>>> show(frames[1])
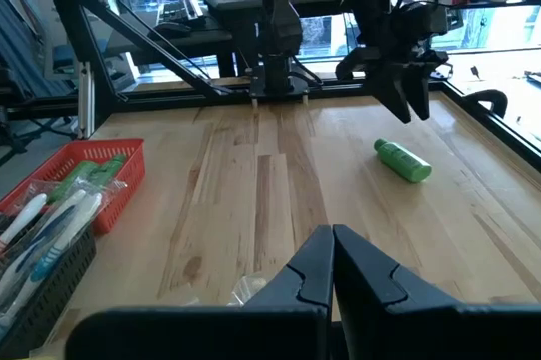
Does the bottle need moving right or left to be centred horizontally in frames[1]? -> left
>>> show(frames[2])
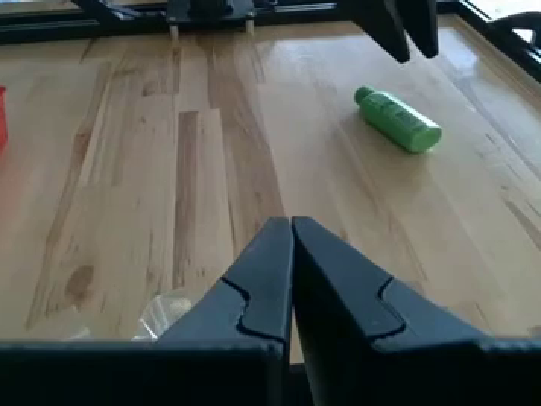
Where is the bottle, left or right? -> right
